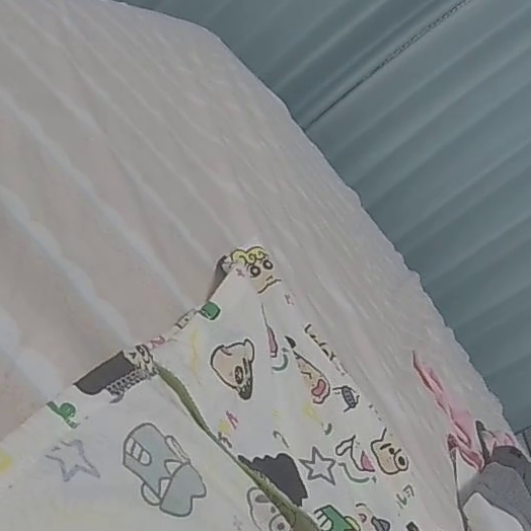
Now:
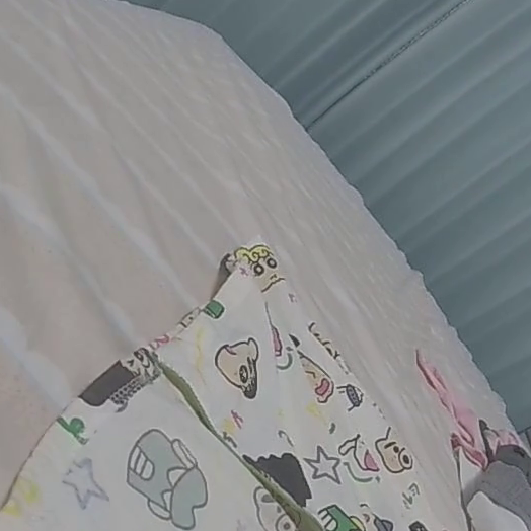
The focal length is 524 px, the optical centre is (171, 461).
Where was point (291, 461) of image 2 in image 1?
[286, 462]
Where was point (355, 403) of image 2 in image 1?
[351, 404]
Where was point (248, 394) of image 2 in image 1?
[243, 395]
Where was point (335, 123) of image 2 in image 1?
[333, 124]
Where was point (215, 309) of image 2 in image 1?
[211, 310]
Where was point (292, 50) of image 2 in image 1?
[289, 51]
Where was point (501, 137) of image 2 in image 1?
[498, 139]
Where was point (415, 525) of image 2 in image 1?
[411, 525]
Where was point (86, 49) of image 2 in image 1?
[82, 50]
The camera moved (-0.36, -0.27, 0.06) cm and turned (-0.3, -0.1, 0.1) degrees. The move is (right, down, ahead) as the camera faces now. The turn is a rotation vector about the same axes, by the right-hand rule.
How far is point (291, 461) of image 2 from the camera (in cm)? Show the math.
Same point in image 1: (286, 462)
Lens distortion: small
Corrected for the turn = (286, 462) rotated by (0.3, 0.1, -0.1) degrees = (287, 459)
Parallax in x = 287 - 291 = -4 px, too small to triangulate
Depth ≈ 31.6 cm
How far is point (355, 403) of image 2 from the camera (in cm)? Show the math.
Same point in image 1: (351, 404)
Lens distortion: too large to triangulate
Depth ≈ 42.9 cm
